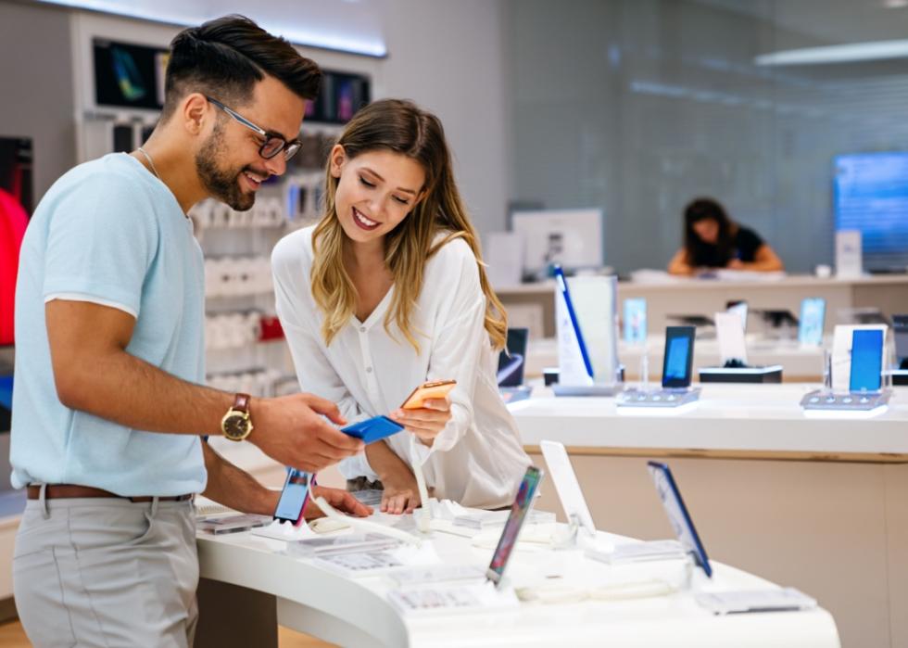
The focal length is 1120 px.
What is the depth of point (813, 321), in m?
5.449
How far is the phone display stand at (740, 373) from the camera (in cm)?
388.3
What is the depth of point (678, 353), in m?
3.352
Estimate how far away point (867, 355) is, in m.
3.088
